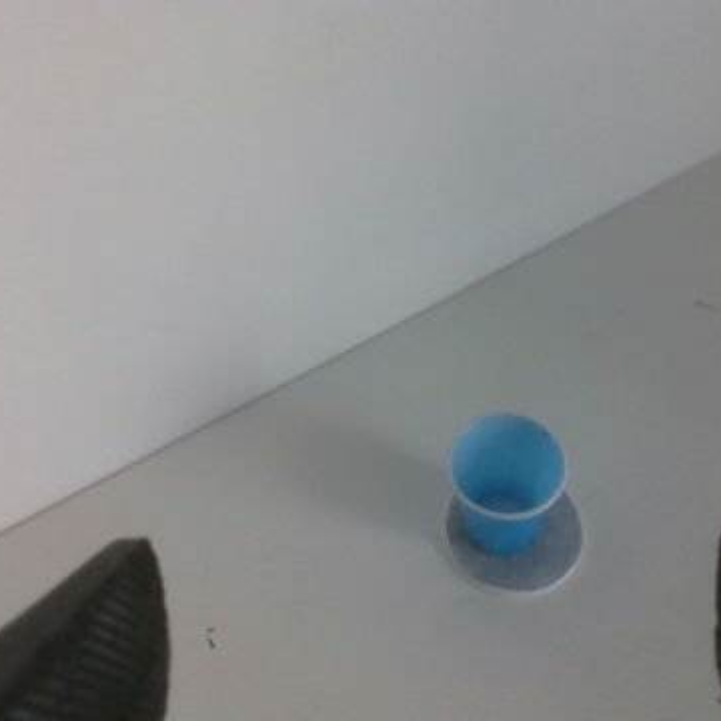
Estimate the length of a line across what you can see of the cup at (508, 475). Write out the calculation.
Actual span ≈ 8.7 cm
Endpoints: (491, 415), (529, 545)
Span in the image = √((529 - 491)² + (545 - 415)²) = 135 px
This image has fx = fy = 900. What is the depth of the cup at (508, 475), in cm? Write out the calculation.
Distance = focal length × actual span / span in the image = 900 × 8.7 / 135 = 58.0 cm
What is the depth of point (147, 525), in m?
0.608
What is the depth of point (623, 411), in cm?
65.3
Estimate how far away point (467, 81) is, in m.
0.560
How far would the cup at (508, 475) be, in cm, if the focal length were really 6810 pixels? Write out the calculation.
Distance = focal length × actual span / span in the image = 6810 × 8.7 / 135 = 438.9 cm
